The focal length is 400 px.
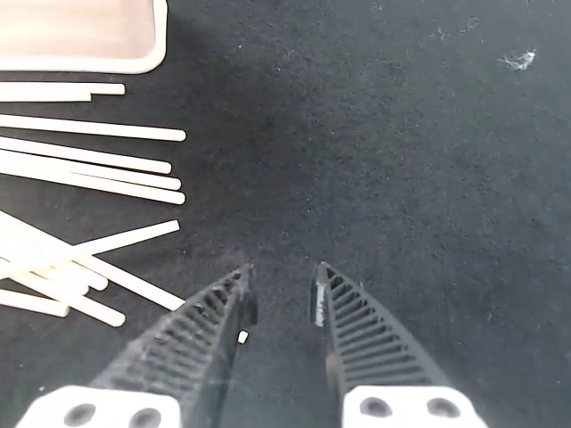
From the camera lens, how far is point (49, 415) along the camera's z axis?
7.6cm

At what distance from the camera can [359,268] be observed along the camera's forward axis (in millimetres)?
210

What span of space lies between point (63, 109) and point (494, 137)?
0.25 metres

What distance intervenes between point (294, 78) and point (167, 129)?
8.4cm

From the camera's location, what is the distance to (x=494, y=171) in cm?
24.2

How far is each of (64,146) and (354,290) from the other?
0.17 meters

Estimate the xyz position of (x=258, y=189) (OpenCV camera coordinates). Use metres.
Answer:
(-0.012, -0.010, 0.219)

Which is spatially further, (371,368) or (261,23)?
(261,23)

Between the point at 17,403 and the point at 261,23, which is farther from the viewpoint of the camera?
the point at 261,23

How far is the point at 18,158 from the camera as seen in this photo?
0.21 meters

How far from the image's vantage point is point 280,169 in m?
0.23

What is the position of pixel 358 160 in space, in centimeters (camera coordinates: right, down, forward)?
(4.5, -2.7, 23.4)

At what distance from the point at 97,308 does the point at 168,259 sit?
0.124ft

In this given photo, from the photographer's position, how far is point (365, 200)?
0.23 meters

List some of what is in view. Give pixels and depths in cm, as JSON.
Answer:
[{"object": "loose chopsticks", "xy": [86, 165], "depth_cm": 21.1}]

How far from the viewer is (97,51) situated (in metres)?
0.22

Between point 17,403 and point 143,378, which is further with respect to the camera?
point 17,403

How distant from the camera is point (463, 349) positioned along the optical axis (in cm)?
19.9
